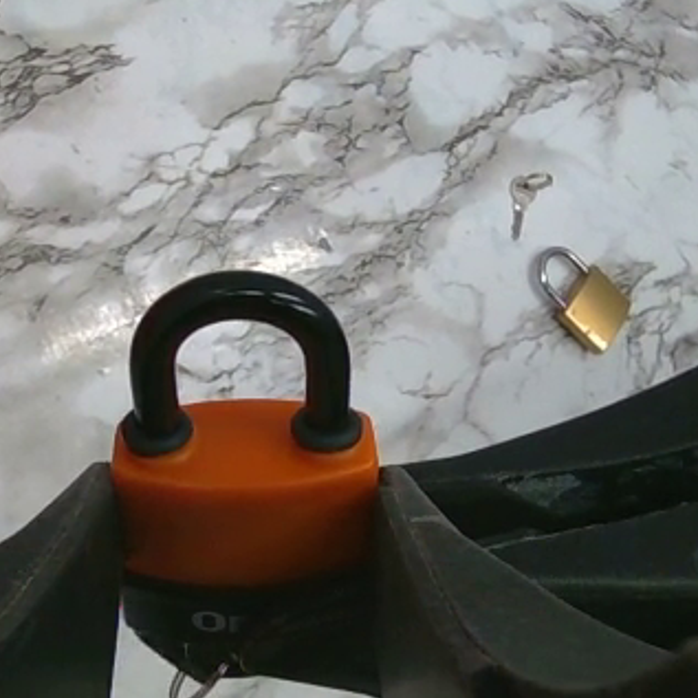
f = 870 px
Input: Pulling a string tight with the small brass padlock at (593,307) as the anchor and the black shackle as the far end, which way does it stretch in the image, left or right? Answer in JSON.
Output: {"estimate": "left"}
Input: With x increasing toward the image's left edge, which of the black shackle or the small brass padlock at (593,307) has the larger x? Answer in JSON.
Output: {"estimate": "the black shackle"}
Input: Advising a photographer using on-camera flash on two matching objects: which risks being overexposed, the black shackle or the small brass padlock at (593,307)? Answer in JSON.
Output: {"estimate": "the black shackle"}
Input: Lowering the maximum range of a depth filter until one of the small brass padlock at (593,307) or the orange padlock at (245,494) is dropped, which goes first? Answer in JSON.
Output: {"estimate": "the small brass padlock"}
